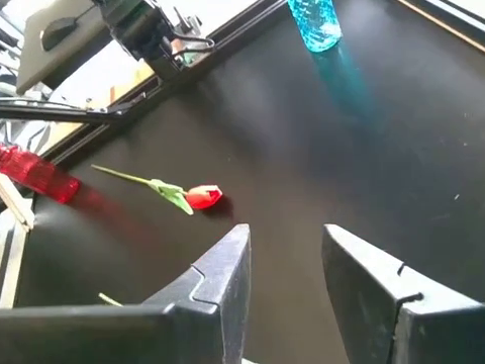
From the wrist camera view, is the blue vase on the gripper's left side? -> Nope.
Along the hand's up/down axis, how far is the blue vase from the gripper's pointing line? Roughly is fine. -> Shift 0.09 metres up to line up.
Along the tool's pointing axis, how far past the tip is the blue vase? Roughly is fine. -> About 0.42 metres along the axis.
